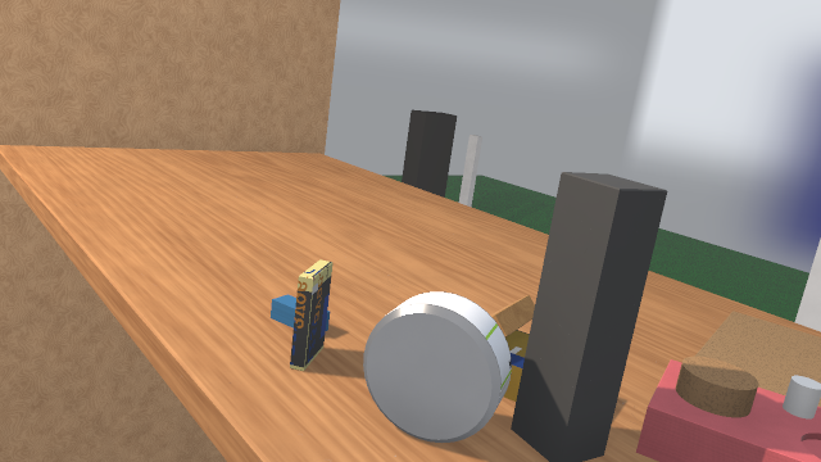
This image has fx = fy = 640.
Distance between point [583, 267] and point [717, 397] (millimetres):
130
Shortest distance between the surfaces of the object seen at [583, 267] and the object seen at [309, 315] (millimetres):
145
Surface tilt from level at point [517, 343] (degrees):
0
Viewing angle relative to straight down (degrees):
76
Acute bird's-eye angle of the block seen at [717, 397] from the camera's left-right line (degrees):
31
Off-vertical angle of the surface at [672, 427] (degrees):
0
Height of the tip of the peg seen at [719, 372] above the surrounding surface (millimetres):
19
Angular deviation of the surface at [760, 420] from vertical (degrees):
90
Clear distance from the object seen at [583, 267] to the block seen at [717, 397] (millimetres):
25
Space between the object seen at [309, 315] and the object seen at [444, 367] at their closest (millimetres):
56
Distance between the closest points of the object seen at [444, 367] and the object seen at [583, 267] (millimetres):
15
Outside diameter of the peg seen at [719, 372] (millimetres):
45
